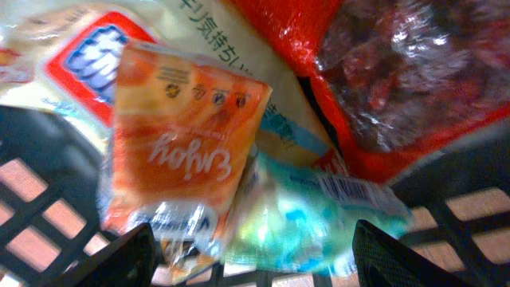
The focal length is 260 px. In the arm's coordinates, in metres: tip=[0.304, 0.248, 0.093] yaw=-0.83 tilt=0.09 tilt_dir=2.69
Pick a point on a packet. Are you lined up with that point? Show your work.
Packet: at (300, 207)
Going straight down, the gripper lands at: (254, 222)
Offset right in the picture ≈ 0.017 m
Offset up in the picture ≈ 0.006 m
Picture right, in the arm's axes = (cos(yaw), sin(yaw)) = (cos(-0.83), sin(-0.83)) = (0.675, -0.738)
Picture up, in the arm's axes = (-sin(yaw), cos(yaw)) = (0.738, 0.675)
Move = offset right × picture right + offset up × picture up = 0.017 × (0.675, -0.738) + 0.006 × (0.738, 0.675) = (0.016, -0.008) m
Goal = tip + move = (0.304, 0.248) + (0.016, -0.008) = (0.320, 0.240) m
Distance to move = √(0.016² + (-0.008)²) = 0.018 m
Lined up (within 0.02 m)? 0.018 < 0.02, so yes
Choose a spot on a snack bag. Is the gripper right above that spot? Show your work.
Snack bag: at (190, 106)
Going straight down, the gripper lands at: (254, 222)
Offset right in the picture ≈ -0.023 m
Offset up in the picture ≈ 0.045 m
Picture right, in the arm's axes = (cos(yaw), sin(yaw)) = (cos(-0.83), sin(-0.83)) = (0.675, -0.738)
Picture up, in the arm's axes = (-sin(yaw), cos(yaw)) = (0.738, 0.675)
Move = offset right × picture right + offset up × picture up = -0.023 × (0.675, -0.738) + 0.045 × (0.738, 0.675) = (0.018, 0.047) m
Goal = tip + move = (0.304, 0.248) + (0.018, 0.047) = (0.322, 0.295) m
Distance to move = √(0.018² + 0.047²) = 0.050 m
Lined up (within 0.02 m)? 0.050 ≥ 0.02, so no
